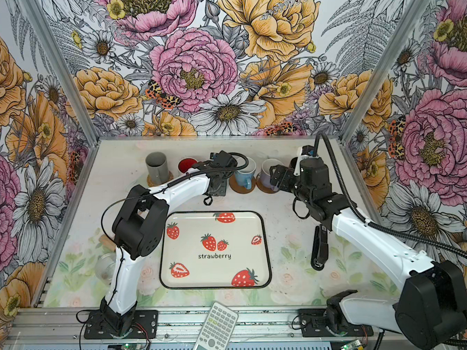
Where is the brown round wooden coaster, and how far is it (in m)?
(259, 185), 1.077 m
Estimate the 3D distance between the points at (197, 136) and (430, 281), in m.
1.02
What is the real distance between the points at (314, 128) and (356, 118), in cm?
17.7
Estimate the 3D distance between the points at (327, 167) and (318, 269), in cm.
41.2
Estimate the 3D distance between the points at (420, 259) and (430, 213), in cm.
47.2
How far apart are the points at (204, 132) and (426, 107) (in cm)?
83.6
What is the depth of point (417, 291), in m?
0.41
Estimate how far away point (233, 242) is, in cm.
91.2
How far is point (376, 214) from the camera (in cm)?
104.1
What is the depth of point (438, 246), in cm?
44.5
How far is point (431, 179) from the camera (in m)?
0.80
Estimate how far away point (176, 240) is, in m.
0.92
